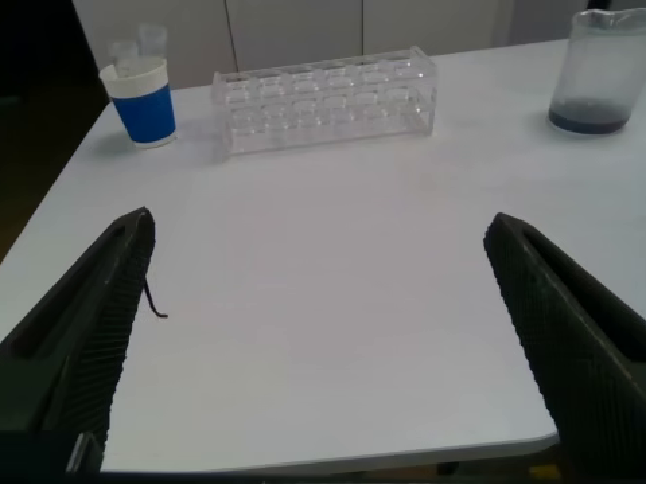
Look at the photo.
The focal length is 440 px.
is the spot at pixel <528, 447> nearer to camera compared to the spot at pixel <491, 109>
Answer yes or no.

Yes

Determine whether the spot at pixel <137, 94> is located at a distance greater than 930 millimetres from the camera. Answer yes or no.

No

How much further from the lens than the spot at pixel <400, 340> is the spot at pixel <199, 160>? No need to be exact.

192 millimetres

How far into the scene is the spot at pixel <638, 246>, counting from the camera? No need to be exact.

353 millimetres

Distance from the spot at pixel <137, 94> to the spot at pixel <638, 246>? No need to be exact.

492 millimetres

